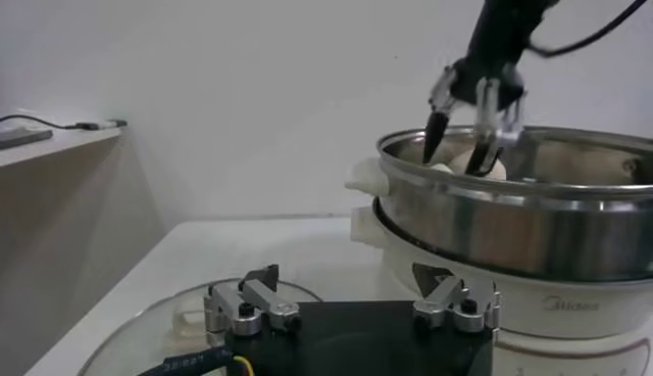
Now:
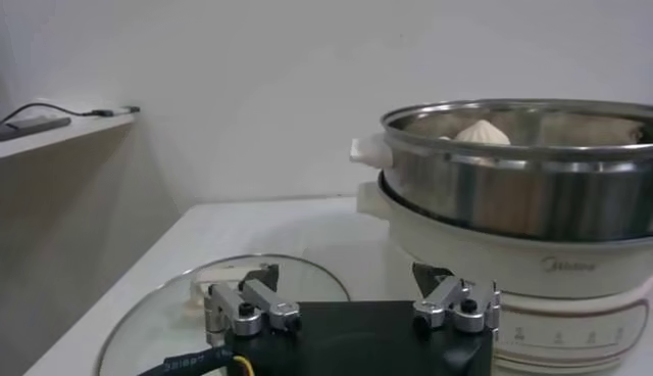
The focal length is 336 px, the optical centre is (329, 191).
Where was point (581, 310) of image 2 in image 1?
[582, 351]
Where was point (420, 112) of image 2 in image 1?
[416, 136]
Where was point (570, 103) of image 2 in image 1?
[564, 132]
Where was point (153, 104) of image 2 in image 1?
[142, 119]
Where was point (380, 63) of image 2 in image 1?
[374, 84]
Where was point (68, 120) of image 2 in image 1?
[50, 133]
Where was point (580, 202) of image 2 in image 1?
[581, 241]
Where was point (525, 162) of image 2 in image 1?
[524, 199]
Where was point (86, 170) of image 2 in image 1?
[69, 184]
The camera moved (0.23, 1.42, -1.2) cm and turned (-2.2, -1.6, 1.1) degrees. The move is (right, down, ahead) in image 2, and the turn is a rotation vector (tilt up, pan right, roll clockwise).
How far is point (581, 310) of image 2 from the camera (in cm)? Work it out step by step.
Same point in image 1: (582, 351)
Lens distortion: small
Corrected for the turn = (582, 351) rotated by (2.2, 1.6, -1.1) degrees = (595, 334)
Parallax in y = 334 - 310 = 24 px
Pixels from centre = 334 - 191 = 143 px
Depth = (focal length * move down - pixels from centre * move ahead) / parallax = (336 * 1.42 - 143 * (-1.2)) / 24 = (477.12 - (-171.6)) / 24 = 648.72 / 24 = 27.0 cm
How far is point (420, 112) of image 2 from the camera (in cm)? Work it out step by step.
Same point in image 1: (416, 136)
Lens distortion: small
Corrected for the turn = (416, 136) rotated by (2.2, 1.6, -1.1) degrees = (426, 120)
Parallax in y = 120 - 112 = 8 px, too small to triangulate
Depth ≈ 45.8 cm
